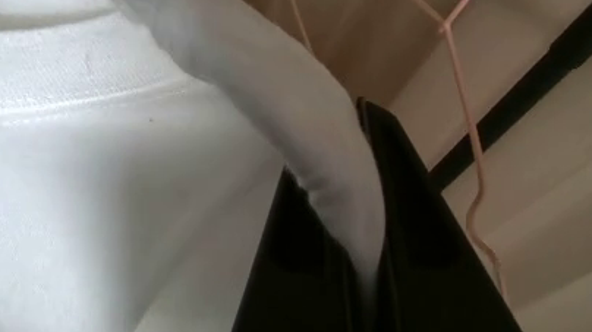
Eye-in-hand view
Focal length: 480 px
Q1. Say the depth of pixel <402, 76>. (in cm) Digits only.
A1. 58

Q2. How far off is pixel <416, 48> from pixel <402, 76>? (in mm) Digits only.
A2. 44

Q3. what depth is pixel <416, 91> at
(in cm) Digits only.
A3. 58

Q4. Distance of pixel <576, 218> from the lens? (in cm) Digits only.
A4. 63

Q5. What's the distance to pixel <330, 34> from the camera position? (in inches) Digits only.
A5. 24

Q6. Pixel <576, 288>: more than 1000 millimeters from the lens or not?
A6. no

